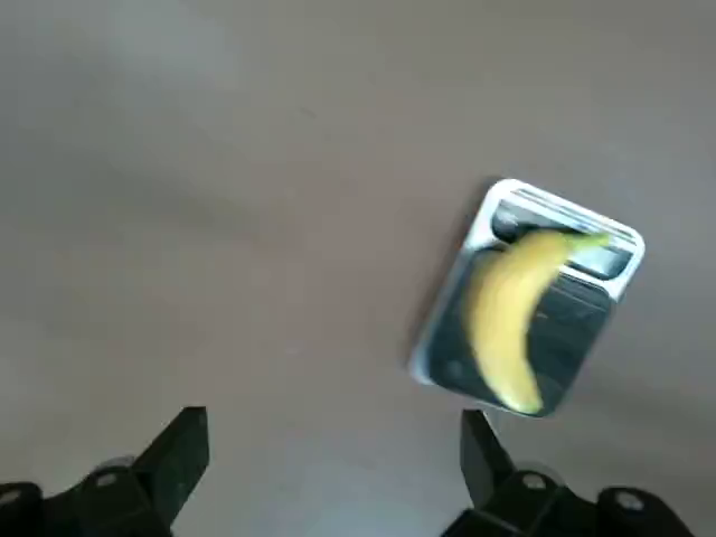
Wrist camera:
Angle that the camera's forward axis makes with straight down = 16 degrees
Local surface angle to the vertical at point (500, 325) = 76 degrees
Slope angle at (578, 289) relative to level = 5 degrees
